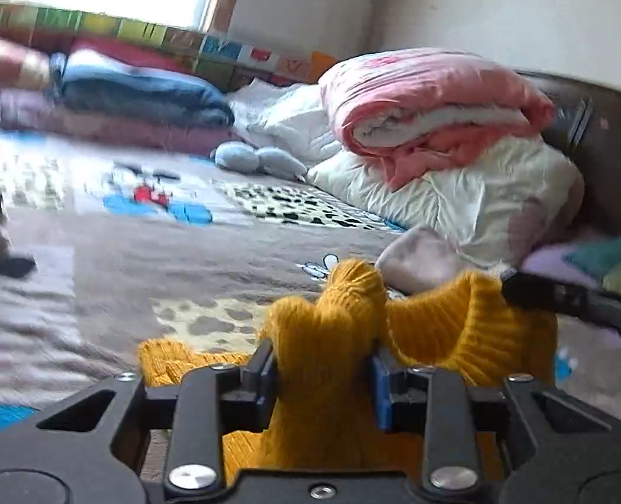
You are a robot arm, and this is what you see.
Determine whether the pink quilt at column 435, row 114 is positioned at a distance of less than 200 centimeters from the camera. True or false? true
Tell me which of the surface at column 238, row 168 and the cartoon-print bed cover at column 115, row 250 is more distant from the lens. surface at column 238, row 168
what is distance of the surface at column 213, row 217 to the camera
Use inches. 28.4
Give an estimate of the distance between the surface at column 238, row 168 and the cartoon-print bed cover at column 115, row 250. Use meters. 0.676
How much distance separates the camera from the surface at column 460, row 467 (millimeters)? 63
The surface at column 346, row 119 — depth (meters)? 1.013
